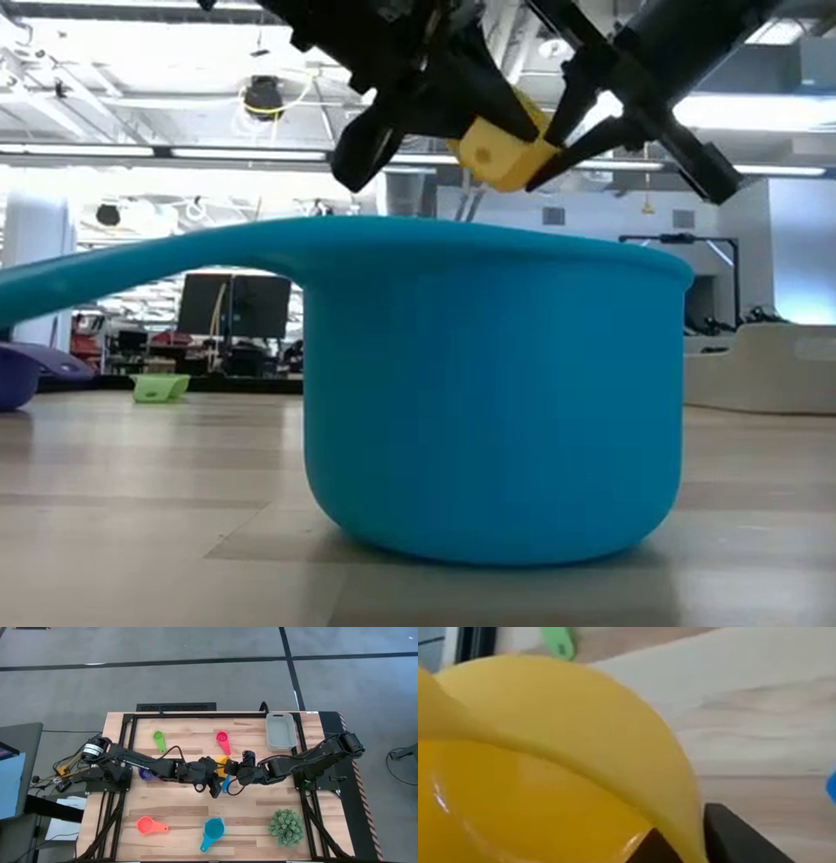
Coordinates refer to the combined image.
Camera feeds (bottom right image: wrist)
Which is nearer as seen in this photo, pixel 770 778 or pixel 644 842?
pixel 644 842

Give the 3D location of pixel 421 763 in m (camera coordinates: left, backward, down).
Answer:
(0.049, -0.119, 0.004)

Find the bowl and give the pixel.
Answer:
[459,832]

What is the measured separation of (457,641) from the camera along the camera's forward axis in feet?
2.246

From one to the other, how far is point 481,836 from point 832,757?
0.642 ft

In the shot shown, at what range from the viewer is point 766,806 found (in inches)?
11.15

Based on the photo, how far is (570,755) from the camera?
7.6cm

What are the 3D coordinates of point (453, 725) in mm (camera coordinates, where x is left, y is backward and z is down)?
(26, -73, -3)

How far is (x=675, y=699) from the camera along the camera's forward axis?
1.159ft

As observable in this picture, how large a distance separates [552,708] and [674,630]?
295mm

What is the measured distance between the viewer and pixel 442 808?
125 mm

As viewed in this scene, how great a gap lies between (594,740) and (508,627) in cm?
54.6

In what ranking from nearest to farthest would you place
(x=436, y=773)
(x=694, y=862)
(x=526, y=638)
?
(x=694, y=862) < (x=436, y=773) < (x=526, y=638)

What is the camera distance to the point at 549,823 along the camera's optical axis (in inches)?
5.01

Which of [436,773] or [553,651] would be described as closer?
[436,773]

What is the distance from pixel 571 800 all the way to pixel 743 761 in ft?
0.639

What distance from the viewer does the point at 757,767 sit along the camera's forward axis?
291 millimetres

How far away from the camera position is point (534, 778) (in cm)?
12.4
